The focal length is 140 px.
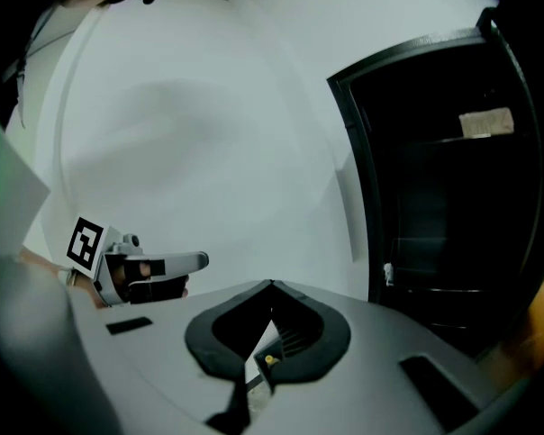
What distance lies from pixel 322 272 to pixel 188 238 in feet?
2.248

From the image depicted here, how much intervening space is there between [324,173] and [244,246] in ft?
1.512

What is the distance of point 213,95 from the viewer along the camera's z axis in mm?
383

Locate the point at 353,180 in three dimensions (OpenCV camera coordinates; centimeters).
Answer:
(35.5, -16.1, 52.7)

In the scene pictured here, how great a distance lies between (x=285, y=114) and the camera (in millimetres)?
577

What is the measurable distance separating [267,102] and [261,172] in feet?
1.196

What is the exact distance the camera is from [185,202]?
1.161 feet

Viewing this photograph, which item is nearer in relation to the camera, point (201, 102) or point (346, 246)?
point (201, 102)

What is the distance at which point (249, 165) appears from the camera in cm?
47.2

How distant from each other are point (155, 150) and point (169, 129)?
0.083 meters

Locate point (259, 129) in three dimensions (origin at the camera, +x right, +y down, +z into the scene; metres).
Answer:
(-0.051, -0.361, 0.497)

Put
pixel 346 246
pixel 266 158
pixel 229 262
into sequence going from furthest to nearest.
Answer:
pixel 346 246
pixel 266 158
pixel 229 262

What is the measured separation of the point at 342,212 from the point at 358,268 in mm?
316

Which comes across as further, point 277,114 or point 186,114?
point 277,114

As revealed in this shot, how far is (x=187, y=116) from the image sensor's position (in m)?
0.341

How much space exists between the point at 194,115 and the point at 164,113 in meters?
0.098

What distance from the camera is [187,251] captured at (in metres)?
0.356

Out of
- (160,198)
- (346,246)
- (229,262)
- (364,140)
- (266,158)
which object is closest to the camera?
(364,140)

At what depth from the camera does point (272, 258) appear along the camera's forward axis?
521 millimetres

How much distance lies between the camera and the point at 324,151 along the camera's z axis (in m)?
0.535

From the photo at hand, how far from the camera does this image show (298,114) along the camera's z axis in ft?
1.780

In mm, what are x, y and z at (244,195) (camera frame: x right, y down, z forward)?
(-95, -75, 462)

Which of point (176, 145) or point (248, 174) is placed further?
point (248, 174)
